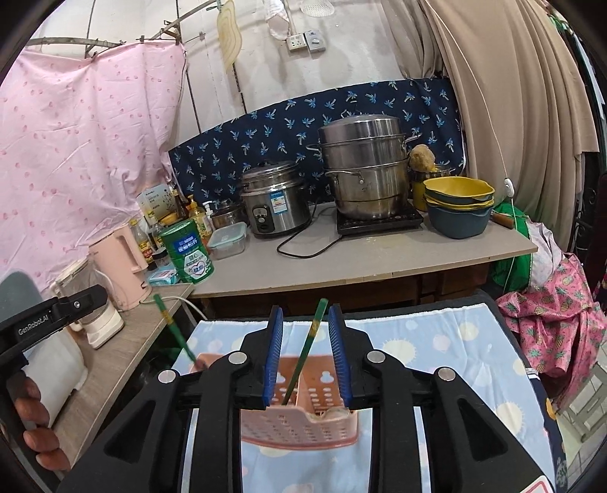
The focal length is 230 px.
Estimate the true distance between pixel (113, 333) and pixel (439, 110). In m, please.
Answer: 1.393
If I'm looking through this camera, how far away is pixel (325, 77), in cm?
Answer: 88.1
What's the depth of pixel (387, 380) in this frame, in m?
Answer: 0.064
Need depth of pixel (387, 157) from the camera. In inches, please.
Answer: 24.2
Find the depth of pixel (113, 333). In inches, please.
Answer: 18.0
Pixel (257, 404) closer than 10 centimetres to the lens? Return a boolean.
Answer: true
